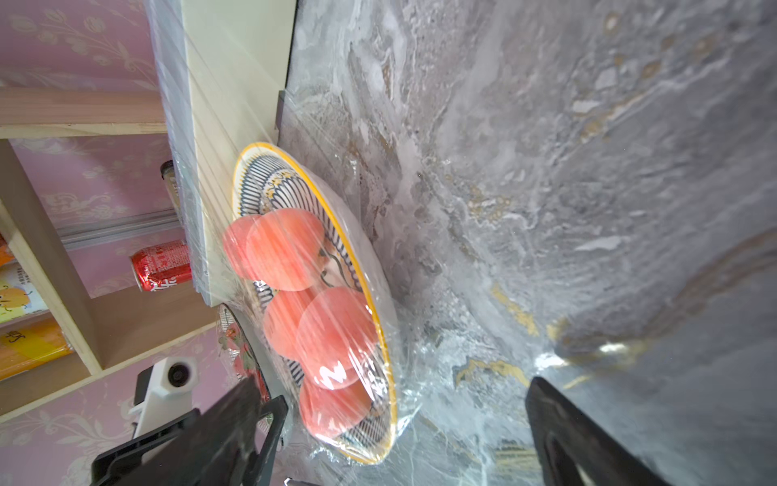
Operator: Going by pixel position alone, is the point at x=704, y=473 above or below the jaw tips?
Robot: below
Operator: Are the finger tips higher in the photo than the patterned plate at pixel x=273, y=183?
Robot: no
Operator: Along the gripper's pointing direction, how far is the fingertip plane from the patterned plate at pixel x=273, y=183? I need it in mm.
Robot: 129 mm
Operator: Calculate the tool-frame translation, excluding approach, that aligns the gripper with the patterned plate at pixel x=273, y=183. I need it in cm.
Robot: left by 8.5 cm / up by 3.4 cm
